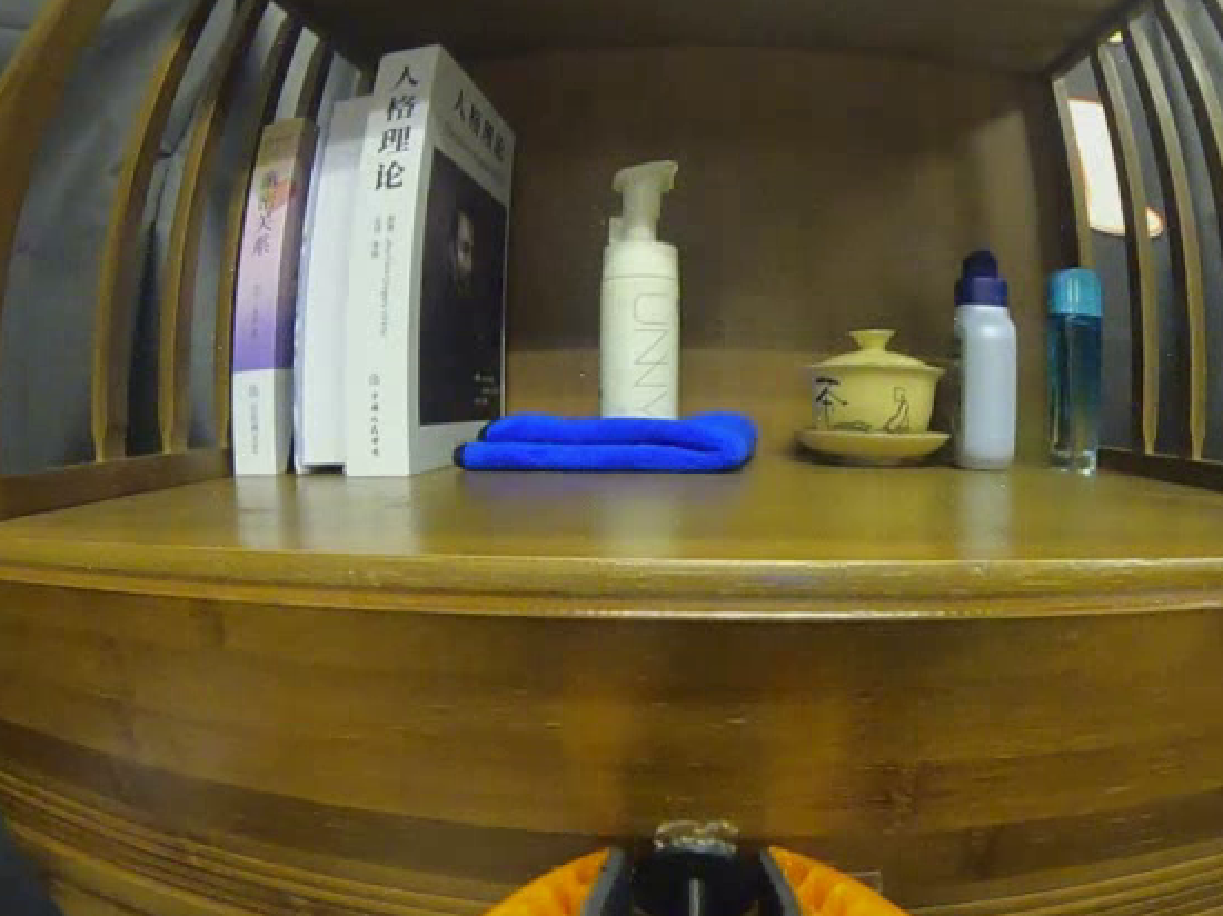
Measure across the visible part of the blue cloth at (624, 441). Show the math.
Actual span ≈ 13.9 cm
Edges: (474, 441), (754, 441)
Span in the image = 754 − 474 = 280 px
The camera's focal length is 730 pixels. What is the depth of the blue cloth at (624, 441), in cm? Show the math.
Distance = focal length × actual span ÷ span in the image = 730 × 13.9 ÷ 280 = 36.2 cm
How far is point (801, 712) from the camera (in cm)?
15.0
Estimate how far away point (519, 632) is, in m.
0.151
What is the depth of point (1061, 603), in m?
0.146
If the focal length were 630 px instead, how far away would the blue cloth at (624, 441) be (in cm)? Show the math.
Distance = focal length × actual span ÷ span in the image = 630 × 13.9 ÷ 280 = 31.3 cm
